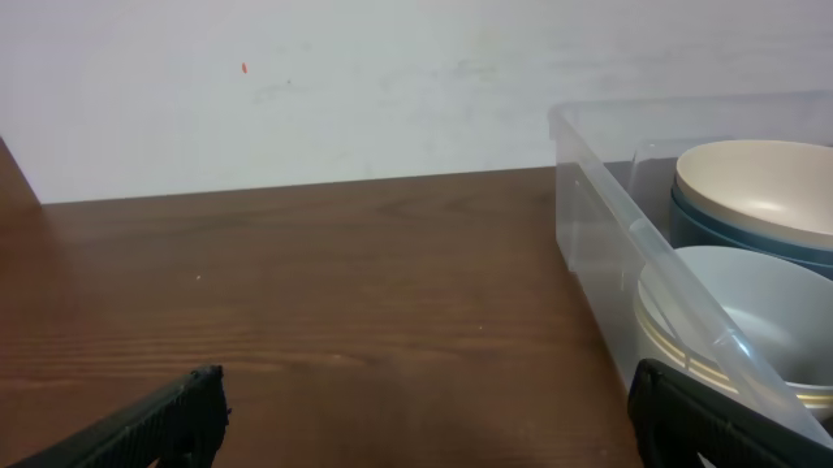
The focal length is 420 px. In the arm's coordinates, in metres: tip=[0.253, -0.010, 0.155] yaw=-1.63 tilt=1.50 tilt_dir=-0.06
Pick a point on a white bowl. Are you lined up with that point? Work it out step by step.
White bowl: pixel (756, 182)
Going straight down, the gripper lands: below the image
Error right in the image ~ 0.306 m
Error up in the image ~ 0.292 m
Image right, in the arm's axes = (cos(yaw), sin(yaw)) = (cos(-1.63), sin(-1.63)) = (-0.059, -0.998)
Image up, in the arm's axes = (-sin(yaw), cos(yaw)) = (0.998, -0.059)
Move = error right * image right + error up * image up = 0.306 * (-0.059, -0.998) + 0.292 * (0.998, -0.059) = (0.273, -0.323) m
Target = tip + move = (0.253, -0.010) + (0.273, -0.323) = (0.526, -0.333) m
Distance to move = sqrt(0.273**2 + (-0.323)**2) = 0.423 m
Lined up (within 0.02 m)? 0.423 >= 0.02, so no
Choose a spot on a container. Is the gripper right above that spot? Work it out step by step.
Container: pixel (622, 138)
Going straight down, the gripper lands: below the image
Error right in the image ~ 0.192 m
Error up in the image ~ 0.328 m
Image right, in the arm's axes = (cos(yaw), sin(yaw)) = (cos(-1.63), sin(-1.63)) = (-0.059, -0.998)
Image up, in the arm's axes = (-sin(yaw), cos(yaw)) = (0.998, -0.059)
Move = error right * image right + error up * image up = 0.192 * (-0.059, -0.998) + 0.328 * (0.998, -0.059) = (0.316, -0.211) m
Target = tip + move = (0.253, -0.010) + (0.316, -0.211) = (0.569, -0.221) m
Distance to move = sqrt(0.316**2 + (-0.211)**2) = 0.380 m
Lined up (within 0.02 m)? 0.380 >= 0.02, so no
